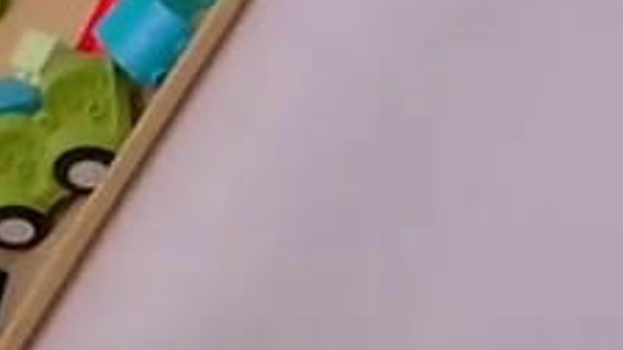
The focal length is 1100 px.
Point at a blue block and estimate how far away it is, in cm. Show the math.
Pixel: (146, 34)
Opposite edges: (113, 8), (176, 63)
Size in pixels = sqrt((176 - 113)^2 + (63 - 8)^2) = 84 px
True size: about 3.6 cm
Distance = focal length * true size / size in pixels = 1100 * 3.6 / 84 = 47.1 cm
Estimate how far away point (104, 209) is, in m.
0.461
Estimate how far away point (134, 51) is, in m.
0.461
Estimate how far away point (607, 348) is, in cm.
28.1
